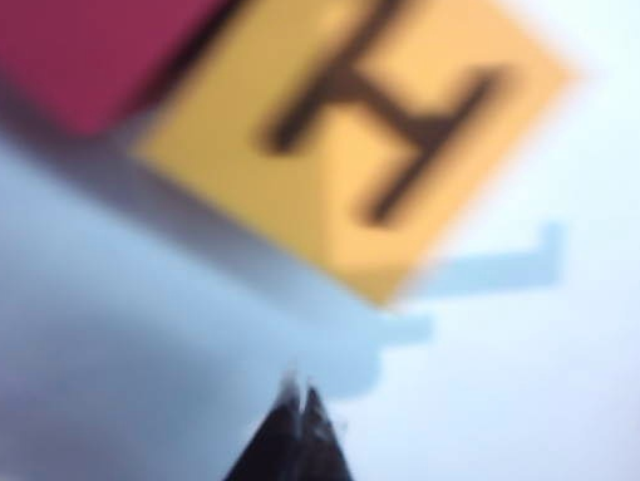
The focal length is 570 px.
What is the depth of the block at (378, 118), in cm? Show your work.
True size ≈ 4.4 cm
Endpoints: (241, 8), (471, 193)
Size in pixels = √((471 − 241)² + (193 − 8)²) = 295 px
Distance from the camera = focal length × true size / size in pixels = 570 × 4.4 / 295 = 8.5 cm
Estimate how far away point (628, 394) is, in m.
0.168
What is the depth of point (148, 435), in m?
0.143
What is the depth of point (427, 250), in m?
0.092
